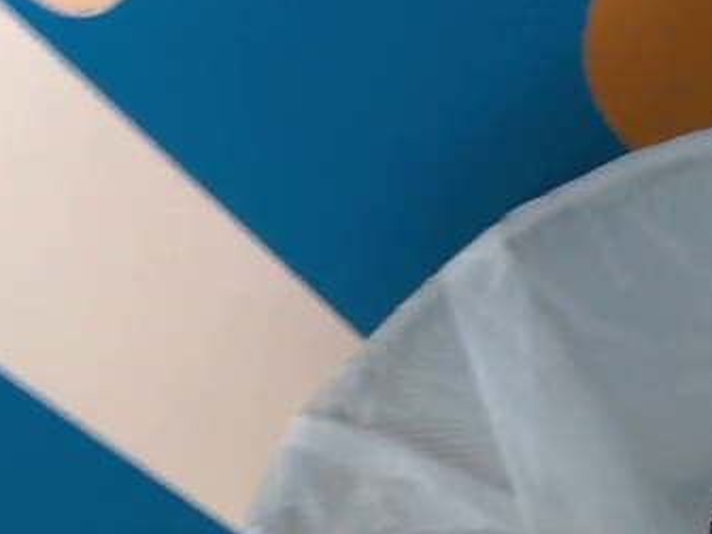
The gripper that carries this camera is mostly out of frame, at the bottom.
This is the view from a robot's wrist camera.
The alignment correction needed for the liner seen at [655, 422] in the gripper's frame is 11.6 centimeters to the right and 12.9 centimeters down.
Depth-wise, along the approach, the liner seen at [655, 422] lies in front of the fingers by 17.4 centimeters.
